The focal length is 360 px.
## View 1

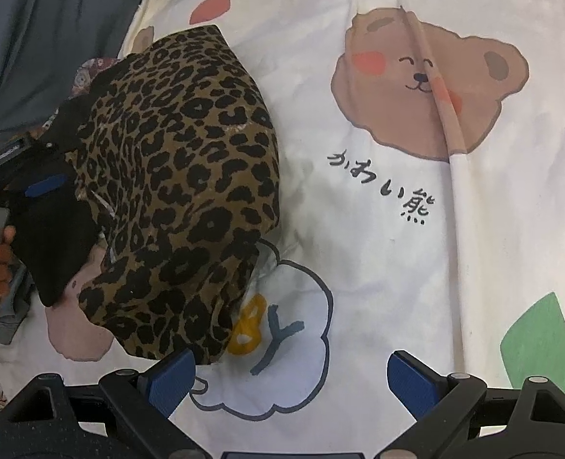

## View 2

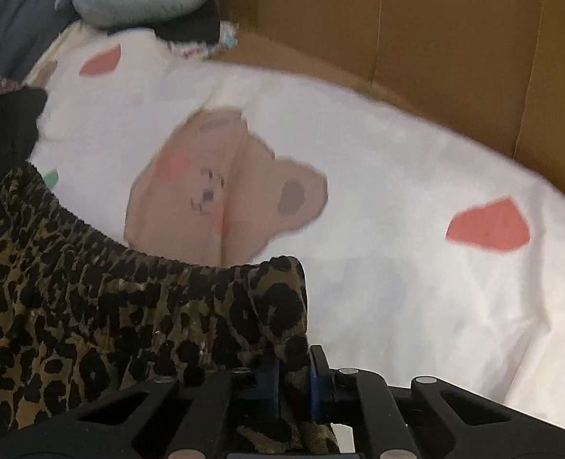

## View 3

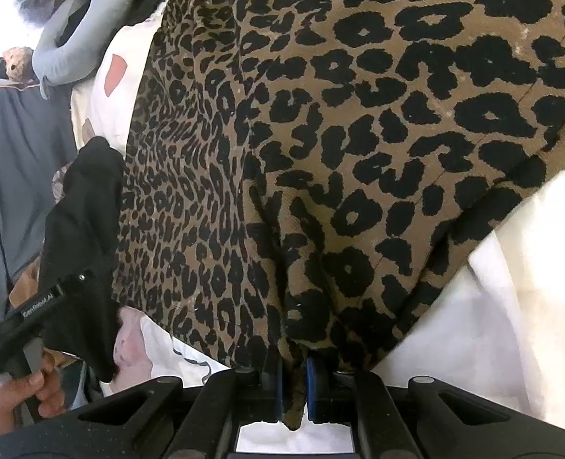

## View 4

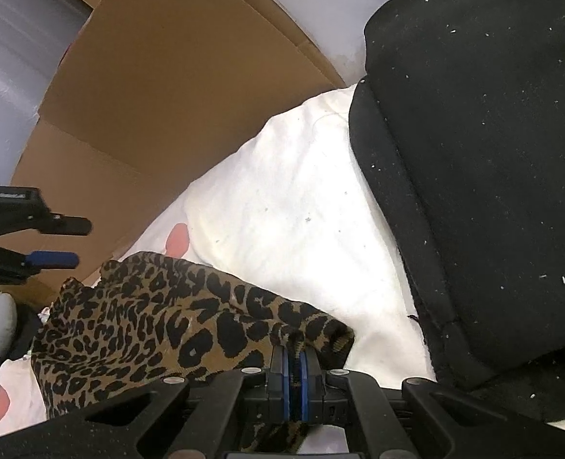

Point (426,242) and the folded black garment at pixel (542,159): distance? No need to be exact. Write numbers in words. sixty millimetres
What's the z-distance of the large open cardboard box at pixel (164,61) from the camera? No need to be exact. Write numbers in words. two hundred eighty millimetres
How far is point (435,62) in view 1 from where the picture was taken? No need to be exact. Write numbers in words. two hundred eighty-one millimetres
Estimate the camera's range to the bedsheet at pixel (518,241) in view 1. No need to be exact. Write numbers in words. one hundred eighty-eight millimetres
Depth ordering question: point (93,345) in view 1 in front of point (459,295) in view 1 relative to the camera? no
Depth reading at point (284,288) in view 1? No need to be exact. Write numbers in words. two hundred fifty-seven millimetres
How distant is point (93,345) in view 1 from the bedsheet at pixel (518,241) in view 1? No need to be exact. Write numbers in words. three hundred ninety-nine millimetres
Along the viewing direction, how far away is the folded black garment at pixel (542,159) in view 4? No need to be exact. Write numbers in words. one hundred three millimetres
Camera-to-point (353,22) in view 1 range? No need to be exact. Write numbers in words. three hundred fifty-eight millimetres
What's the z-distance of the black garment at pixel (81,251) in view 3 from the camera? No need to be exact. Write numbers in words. four hundred sixty-nine millimetres
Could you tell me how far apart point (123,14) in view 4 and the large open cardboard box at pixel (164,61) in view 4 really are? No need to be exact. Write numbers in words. sixty-one millimetres
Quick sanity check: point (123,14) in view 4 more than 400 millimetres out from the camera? no
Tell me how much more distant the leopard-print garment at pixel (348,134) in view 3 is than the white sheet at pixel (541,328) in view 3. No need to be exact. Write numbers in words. sixty millimetres
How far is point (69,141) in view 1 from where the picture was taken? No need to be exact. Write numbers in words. four hundred thirty-three millimetres
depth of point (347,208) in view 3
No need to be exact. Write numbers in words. one hundred thirty-six millimetres
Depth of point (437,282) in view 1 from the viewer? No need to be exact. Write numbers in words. two hundred six millimetres
